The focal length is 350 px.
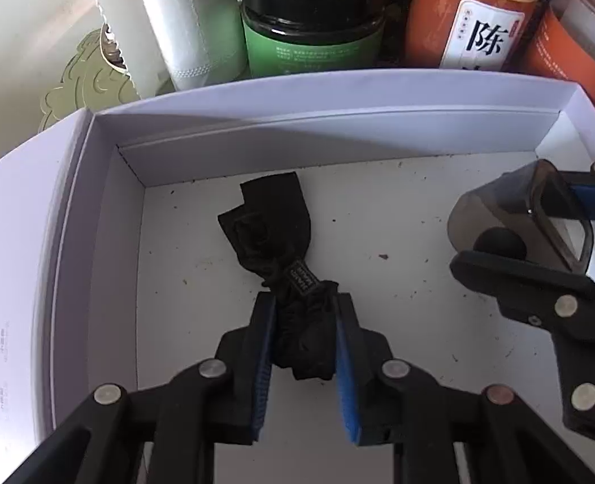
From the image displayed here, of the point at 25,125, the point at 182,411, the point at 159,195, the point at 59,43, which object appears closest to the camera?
the point at 182,411

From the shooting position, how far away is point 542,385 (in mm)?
118

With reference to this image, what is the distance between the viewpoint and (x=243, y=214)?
14.1 centimetres

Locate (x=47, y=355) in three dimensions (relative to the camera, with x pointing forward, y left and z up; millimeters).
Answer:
(80, 74, -36)

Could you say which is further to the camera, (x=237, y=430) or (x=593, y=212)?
(x=593, y=212)

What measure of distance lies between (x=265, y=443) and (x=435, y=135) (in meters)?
0.152

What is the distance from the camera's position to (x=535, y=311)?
0.268 ft

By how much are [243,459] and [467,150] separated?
0.175 meters

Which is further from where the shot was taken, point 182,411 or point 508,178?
point 508,178

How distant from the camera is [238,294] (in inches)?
5.58

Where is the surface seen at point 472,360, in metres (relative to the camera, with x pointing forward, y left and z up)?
(0.127, -0.072, -0.051)

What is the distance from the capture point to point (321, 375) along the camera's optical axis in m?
0.119

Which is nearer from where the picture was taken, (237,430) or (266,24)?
(237,430)

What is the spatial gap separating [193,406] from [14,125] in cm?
39.9

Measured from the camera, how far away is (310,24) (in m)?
0.123

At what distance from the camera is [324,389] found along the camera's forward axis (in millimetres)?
127

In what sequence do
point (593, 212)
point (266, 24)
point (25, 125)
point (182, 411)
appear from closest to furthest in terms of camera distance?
point (182, 411), point (593, 212), point (266, 24), point (25, 125)

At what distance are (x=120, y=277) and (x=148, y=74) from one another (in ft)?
0.354

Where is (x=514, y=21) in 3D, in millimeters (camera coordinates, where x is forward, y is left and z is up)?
(104, -93, 91)

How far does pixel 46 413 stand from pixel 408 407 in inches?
3.85

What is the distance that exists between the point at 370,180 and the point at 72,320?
0.137 m

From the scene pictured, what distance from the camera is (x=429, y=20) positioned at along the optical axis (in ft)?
0.408

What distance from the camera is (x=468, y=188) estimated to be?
155 mm
